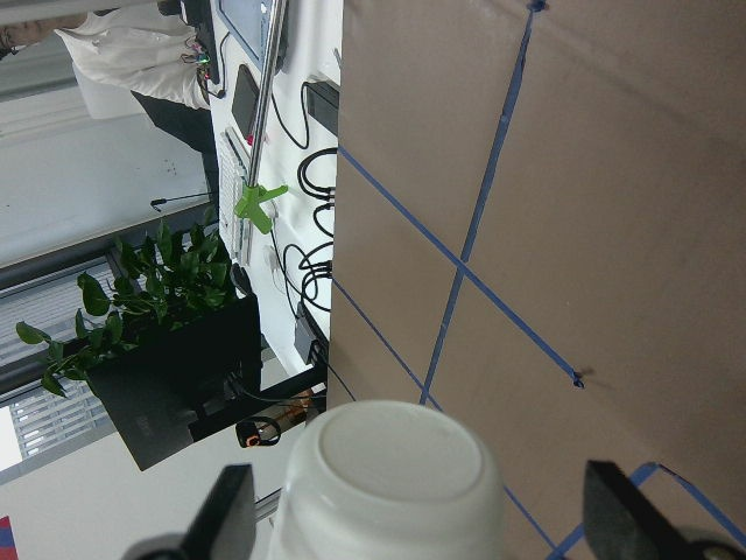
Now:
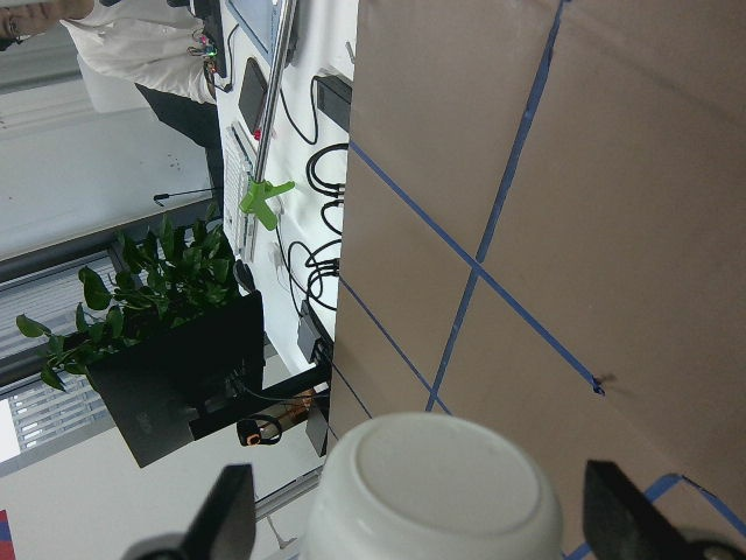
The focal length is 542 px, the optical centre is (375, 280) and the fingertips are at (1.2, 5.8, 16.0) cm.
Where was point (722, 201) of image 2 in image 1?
[684, 200]
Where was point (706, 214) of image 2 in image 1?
[671, 212]
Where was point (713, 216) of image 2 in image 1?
[677, 214]
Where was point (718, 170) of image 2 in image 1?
[680, 171]
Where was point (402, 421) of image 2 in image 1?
[365, 409]
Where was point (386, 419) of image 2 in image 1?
[350, 407]
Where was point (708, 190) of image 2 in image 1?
[671, 190]
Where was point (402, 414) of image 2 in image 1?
[365, 403]
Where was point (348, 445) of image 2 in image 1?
[313, 431]
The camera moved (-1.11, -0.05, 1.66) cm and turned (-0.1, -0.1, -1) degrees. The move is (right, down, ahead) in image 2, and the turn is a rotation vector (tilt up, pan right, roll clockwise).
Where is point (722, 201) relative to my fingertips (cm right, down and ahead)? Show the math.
Same point in image 1: (684, 200)
Lens distortion: small
Without the rotation = (684, 200) rotated by (0.1, 0.1, 1) degrees = (687, 204)
Shift in x = 687 − 722 = -35 px
Pixels from centre = 687 − 375 = 312 px
Depth = (focal length × move right − pixels from centre × move ahead) ÷ shift = (542 × (-1.11) − 312 × 1.66) ÷ (-35) = (-601.62 − 517.92) ÷ (-35) = -1119.54 ÷ (-35) = 32.0 cm
Right of the camera = (x − centre x) × depth ÷ focal length = (722 − 375) × 32.0 ÷ 542 = 20.5 cm
Down from the camera = (y − centre y) × depth ÷ focal length = (201 − 280) × 32.0 ÷ 542 = -4.7 cm
From the fingertips = (right, down, depth) − fingertips = (20.5, -4.7, 32.0) − (1.2, 5.8, 16.0) = (19.3, -10.5, 16.0) cm
Between the fingers? no
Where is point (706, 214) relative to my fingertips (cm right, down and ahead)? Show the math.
Same point in image 1: (671, 212)
Lens distortion: small
Without the rotation = (671, 212) rotated by (0.1, 0.1, 1) degrees = (673, 216)
Shift in x = 673 − 706 = -33 px
Pixels from centre = 673 − 375 = 298 px
Depth = (focal length × move right − pixels from centre × move ahead) ÷ shift = (542 × (-1.11) − 298 × 1.66) ÷ (-33) = (-601.62 − 494.68) ÷ (-33) = -1096.3 ÷ (-33) = 33.2 cm
Right of the camera = (x − centre x) × depth ÷ focal length = (706 − 375) × 33.2 ÷ 542 = 20.3 cm
Down from the camera = (y − centre y) × depth ÷ focal length = (214 − 280) × 33.2 ÷ 542 = -4.0 cm
From the fingertips = (right, down, depth) − fingertips = (20.3, -4.0, 33.2) − (1.2, 5.8, 16.0) = (19.1, -9.8, 17.2) cm
Between the fingers? no
